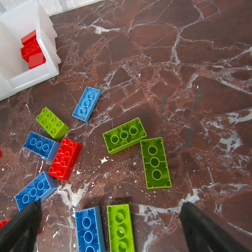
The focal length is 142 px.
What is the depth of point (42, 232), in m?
0.23
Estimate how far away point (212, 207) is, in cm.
18.4
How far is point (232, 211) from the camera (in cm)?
17.8
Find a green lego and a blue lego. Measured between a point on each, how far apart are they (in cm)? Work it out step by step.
Green lego: at (119, 227), depth ≈ 19.4 cm
Blue lego: at (89, 229), depth ≈ 20.1 cm
Difference in the image plane ≈ 4.4 cm
Depth difference = 20.1 - 19.4 = 0.7 cm
Total distance = √(difference in the image plane² + depth difference²) = √(4.4² + 0.7²) = 4.5 cm
